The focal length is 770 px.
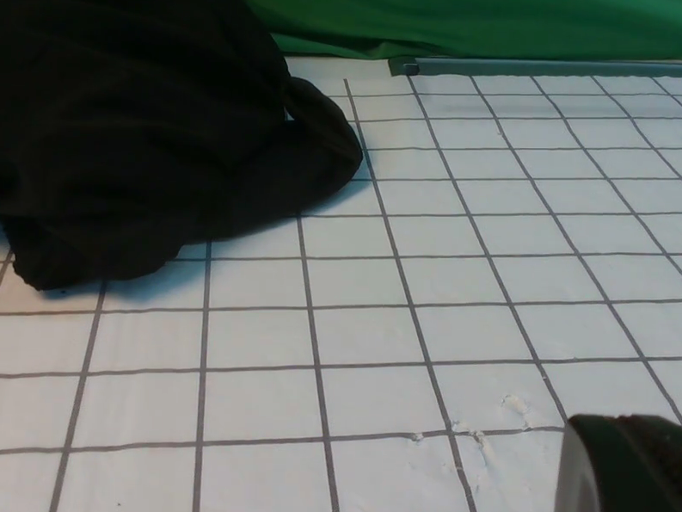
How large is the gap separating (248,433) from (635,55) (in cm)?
49.0

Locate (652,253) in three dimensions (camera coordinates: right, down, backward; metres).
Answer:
(0.165, -0.001, -0.416)

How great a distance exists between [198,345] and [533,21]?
413 millimetres

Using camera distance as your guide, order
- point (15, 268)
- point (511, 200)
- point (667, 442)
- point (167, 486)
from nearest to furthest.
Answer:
point (667, 442), point (167, 486), point (15, 268), point (511, 200)

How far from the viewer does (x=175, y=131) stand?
1.192 feet

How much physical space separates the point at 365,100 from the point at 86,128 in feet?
0.817

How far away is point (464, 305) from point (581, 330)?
0.177ft

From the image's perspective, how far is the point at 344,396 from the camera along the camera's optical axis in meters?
0.315

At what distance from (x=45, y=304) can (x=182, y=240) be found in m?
0.068

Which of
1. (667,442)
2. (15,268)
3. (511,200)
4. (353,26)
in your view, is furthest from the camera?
(353,26)

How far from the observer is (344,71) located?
0.583 m

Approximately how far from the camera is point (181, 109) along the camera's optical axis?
38.4 centimetres

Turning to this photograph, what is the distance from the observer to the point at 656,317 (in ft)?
1.218

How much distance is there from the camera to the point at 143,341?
33.3cm

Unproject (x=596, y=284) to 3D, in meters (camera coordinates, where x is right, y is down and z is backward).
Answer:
(0.127, 0.014, -0.390)

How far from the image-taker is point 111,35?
0.393 m

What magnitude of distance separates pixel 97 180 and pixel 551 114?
33.5cm

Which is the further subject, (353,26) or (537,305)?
(353,26)

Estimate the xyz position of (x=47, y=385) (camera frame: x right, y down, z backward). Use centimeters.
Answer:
(-11.7, 5.2, -31.0)

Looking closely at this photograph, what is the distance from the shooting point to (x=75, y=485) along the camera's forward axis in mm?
271

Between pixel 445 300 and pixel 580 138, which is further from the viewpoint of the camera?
pixel 580 138

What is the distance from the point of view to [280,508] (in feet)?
0.881

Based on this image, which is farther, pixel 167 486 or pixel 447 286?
pixel 447 286
